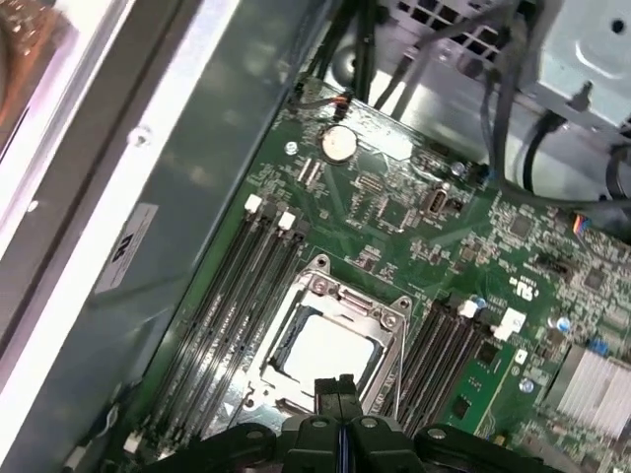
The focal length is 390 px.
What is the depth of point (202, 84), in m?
0.086
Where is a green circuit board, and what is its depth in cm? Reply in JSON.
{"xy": [505, 253], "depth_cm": 23.9}
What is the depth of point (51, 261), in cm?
7.9
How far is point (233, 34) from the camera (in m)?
0.091
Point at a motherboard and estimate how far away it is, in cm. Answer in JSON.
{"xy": [369, 256], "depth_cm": 23.4}
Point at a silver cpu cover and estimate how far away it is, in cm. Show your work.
Pixel: (329, 330)
Edges: (271, 323), (384, 381)
Span in the image = √((384 - 271)² + (381 - 323)²) = 127 px
Real span ≈ 7.6 cm
Depth = focal length · real span / span in the image = 390 · 7.6 / 127 = 23.3 cm
